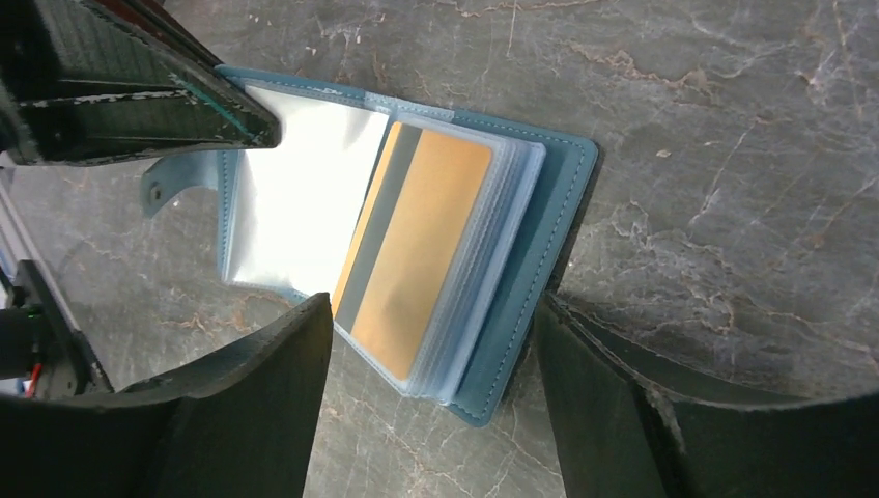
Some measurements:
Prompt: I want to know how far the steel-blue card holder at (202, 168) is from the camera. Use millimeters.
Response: Depth: 197 millimeters.

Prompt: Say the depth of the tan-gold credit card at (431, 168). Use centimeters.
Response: Somewhere near 16.1 centimeters.

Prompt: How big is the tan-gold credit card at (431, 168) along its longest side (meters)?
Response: Around 0.086 meters, longest side.

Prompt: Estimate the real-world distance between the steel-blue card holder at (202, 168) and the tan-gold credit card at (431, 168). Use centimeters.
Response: I get 10.8 centimeters.

